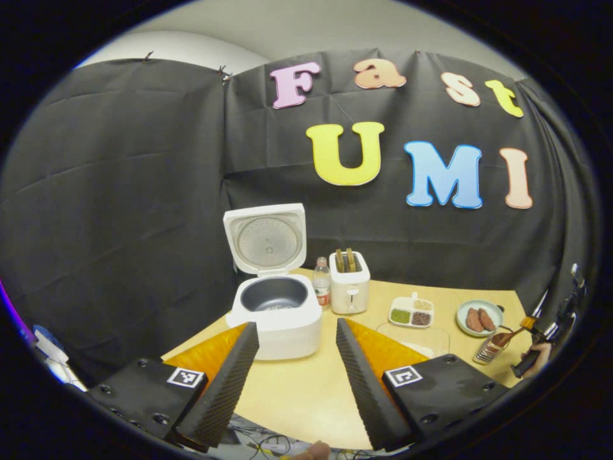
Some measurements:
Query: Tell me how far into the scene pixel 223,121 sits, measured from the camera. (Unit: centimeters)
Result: Approx. 107.1 centimetres
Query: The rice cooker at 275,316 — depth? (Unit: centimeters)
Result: Approx. 47.3 centimetres
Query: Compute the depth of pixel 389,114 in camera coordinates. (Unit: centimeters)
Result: Approx. 71.7 centimetres
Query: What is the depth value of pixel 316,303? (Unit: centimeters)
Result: Approx. 55.4 centimetres
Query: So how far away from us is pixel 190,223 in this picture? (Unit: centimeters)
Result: Approx. 92.8 centimetres
